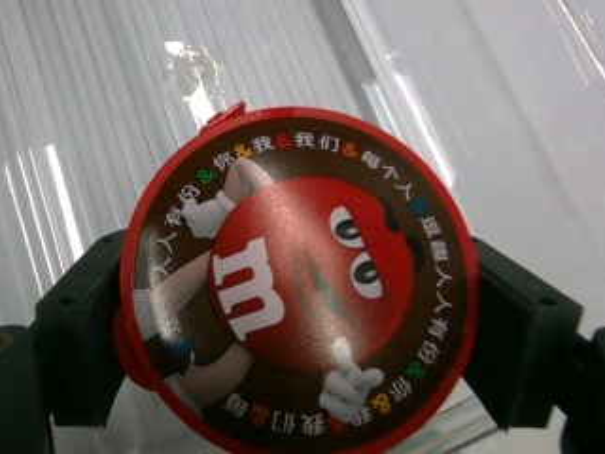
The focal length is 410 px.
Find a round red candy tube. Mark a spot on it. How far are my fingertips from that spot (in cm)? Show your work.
Where the fingertips would meet: at (279, 250), depth: about 11.2 cm
Round red candy tube: at (299, 320), depth: about 6.1 cm
Forward = object depth - fingertip depth = 6.1 - 11.2 = -5.1 cm
Right of the fingertips: about -0.1 cm
Down from the fingertips: about 0.7 cm
Distance = sqrt(forward^2 + right^2 + down^2) = sqrt((-5.1)^2 + (-0.1)^2 + 0.7^2) = 5.1 cm
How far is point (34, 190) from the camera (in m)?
0.15
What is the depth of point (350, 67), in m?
0.18
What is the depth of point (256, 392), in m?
0.06
